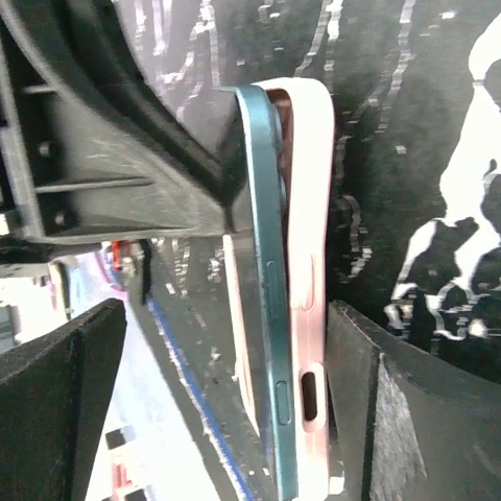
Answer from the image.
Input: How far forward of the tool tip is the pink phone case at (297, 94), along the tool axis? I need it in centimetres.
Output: 3.1 cm
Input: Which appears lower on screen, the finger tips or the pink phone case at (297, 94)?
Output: the finger tips
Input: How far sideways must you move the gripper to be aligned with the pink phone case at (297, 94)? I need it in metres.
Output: 0.023 m right
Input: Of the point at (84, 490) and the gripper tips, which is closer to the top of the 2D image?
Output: the gripper tips
